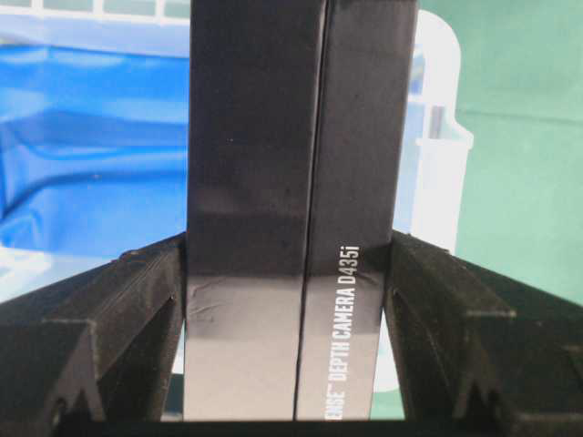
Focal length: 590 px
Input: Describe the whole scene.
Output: A dark box with white printed text is held up close to the camera between two black gripper fingers. Behind it is a white plastic container with something shiny and blue in it. The container rests on a green surface.
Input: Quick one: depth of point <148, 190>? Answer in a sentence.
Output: Measured from the camera, point <148, 190> is 436 mm away.
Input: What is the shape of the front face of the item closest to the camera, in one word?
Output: Rectangular
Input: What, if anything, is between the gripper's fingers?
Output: A dark box with white lettering on its side is between the gripper's fingers.
